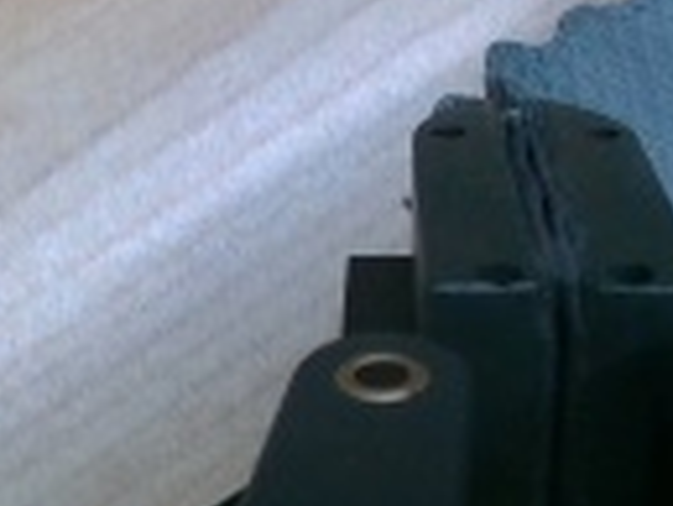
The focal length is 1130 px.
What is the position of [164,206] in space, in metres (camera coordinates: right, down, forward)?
(-0.020, -0.006, 0.137)

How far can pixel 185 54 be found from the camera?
0.144 meters

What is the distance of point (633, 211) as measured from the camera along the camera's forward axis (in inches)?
3.30

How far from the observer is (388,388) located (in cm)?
7.1

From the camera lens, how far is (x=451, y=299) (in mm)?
77

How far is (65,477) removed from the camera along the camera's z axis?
0.411 feet

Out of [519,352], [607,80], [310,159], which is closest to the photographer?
[519,352]

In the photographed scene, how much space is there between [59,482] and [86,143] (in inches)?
1.57

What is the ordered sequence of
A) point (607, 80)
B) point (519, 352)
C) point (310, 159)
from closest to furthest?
point (519, 352) < point (607, 80) < point (310, 159)

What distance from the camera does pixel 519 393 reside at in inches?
3.04

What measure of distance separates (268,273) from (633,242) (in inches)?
2.46

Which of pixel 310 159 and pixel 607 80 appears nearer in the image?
pixel 607 80

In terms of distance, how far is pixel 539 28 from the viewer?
0.497 feet

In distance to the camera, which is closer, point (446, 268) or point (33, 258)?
point (446, 268)

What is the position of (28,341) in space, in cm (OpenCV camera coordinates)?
(-3.4, 1.0, 12.9)

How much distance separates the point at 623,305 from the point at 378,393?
0.018 meters

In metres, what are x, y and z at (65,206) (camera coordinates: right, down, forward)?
(-0.032, -0.006, 0.135)

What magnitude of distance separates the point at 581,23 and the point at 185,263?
0.053 meters

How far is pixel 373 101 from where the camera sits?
0.474 feet

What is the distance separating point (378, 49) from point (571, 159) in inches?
2.40

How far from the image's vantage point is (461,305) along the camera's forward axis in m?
0.077
